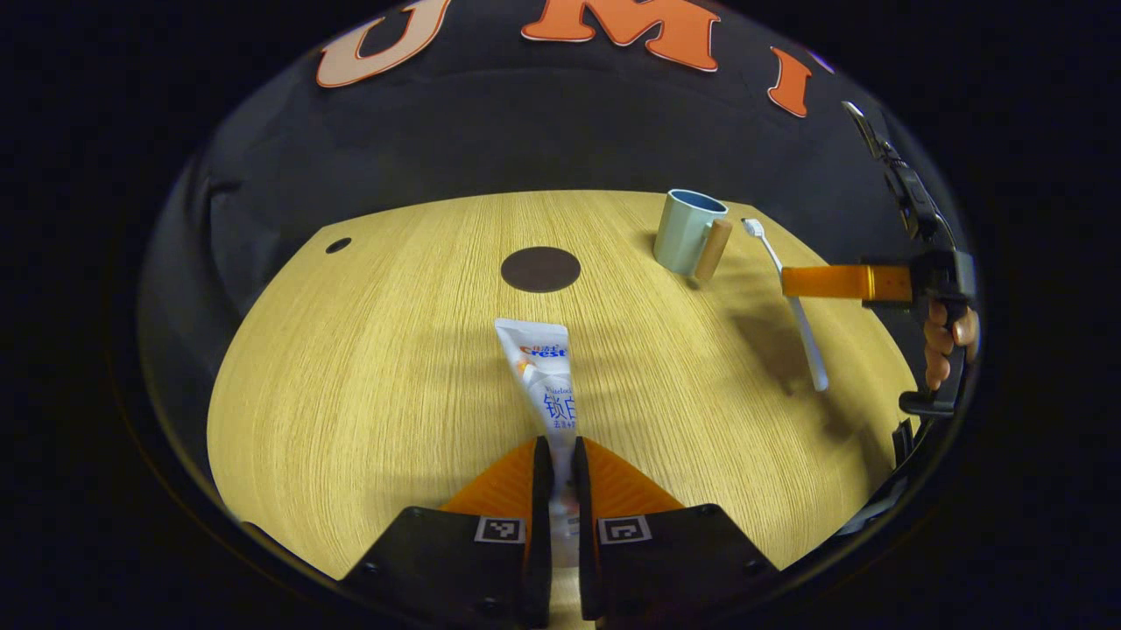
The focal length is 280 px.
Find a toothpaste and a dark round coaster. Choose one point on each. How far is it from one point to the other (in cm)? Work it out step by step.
Toothpaste: pixel (550, 401), depth ≈ 13.5 cm
Dark round coaster: pixel (539, 268), depth ≈ 31.6 cm
Offset in the image plane ≈ 11.6 cm
Depth offset = 31.6 - 13.5 = 18.1 cm
Straight-line distance = sqrt(offset in the image plane^2 + depth offset^2) = sqrt(11.6^2 + 18.1^2) = 21.5 cm
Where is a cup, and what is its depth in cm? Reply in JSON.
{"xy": [694, 230], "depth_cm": 26.4}
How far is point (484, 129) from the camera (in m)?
0.421
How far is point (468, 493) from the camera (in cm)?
7.9
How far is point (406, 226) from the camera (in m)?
0.411
